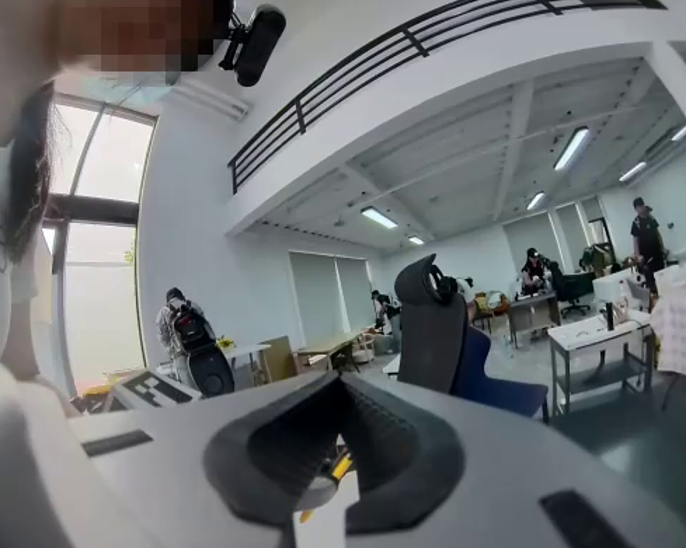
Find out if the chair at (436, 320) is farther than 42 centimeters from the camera Yes.
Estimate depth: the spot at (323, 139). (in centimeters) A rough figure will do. 176 centimeters.
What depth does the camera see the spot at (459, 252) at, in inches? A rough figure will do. 164 inches.
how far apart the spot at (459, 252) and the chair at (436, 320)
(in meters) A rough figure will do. 4.20 meters.
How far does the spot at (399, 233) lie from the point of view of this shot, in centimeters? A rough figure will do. 466 centimeters.
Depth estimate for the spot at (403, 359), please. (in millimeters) 894 millimeters.
